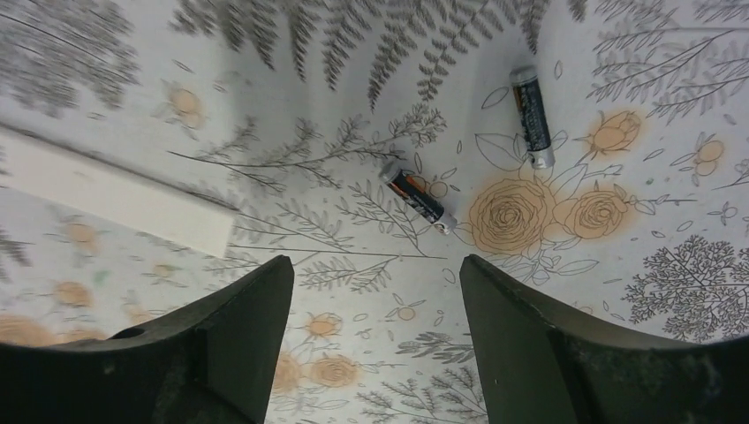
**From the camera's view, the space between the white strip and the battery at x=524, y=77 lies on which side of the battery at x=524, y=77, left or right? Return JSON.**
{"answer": "left"}

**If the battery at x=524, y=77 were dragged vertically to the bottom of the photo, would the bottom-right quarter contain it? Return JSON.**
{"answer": "yes"}

